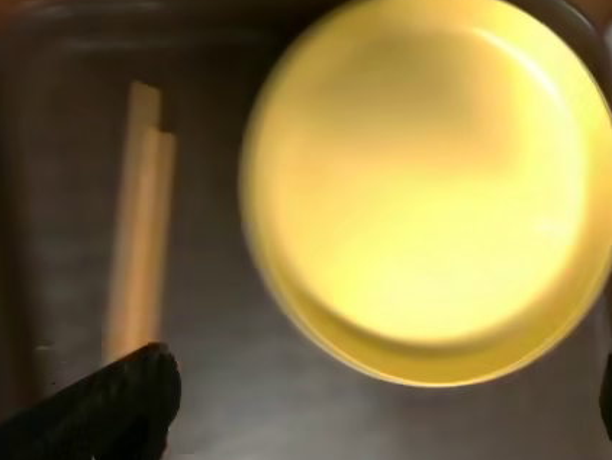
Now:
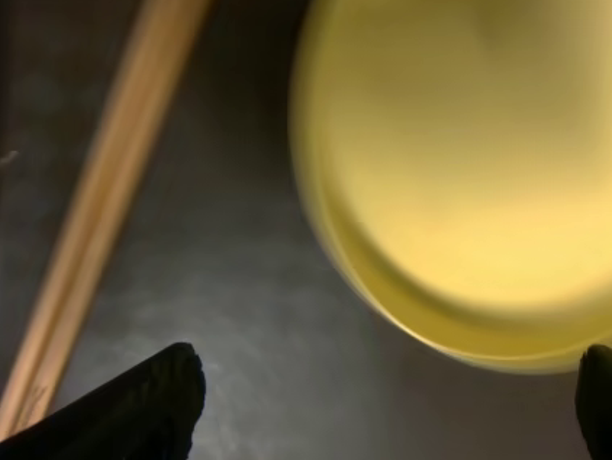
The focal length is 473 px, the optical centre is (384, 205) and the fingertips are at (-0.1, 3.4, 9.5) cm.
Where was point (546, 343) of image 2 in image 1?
[514, 352]
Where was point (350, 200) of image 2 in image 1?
[308, 284]
